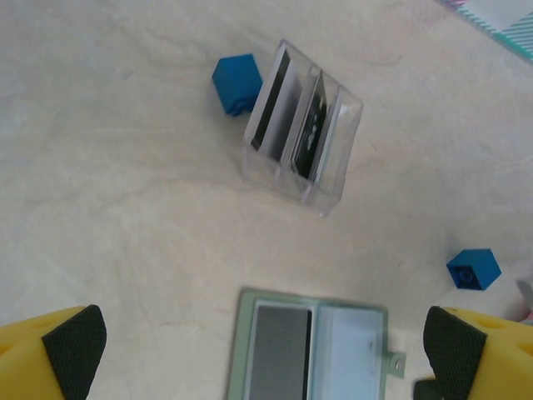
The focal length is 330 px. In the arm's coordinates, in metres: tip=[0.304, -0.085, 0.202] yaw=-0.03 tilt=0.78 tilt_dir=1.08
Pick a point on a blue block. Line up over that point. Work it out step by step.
Blue block: at (237, 82)
Where the gripper would land: (168, 294)
Gap right in the image ≈ 0.043 m
Gap up in the image ≈ 0.174 m
Image right, in the arm's axes = (cos(yaw), sin(yaw)) = (cos(-0.03), sin(-0.03)) = (1.000, -0.030)
Image up, in the arm's axes = (-sin(yaw), cos(yaw)) = (0.030, 1.000)
Move = gap right × image right + gap up × image up = 0.043 × (1.000, -0.030) + 0.174 × (0.030, 1.000) = (0.048, 0.173) m
New position = tip + move = (0.304, -0.085) + (0.048, 0.173) = (0.352, 0.088) m
Length of the move = √(0.048² + 0.173²) = 0.180 m
Lined up already (within 0.02 m)? 0.180 ≥ 0.02, so no
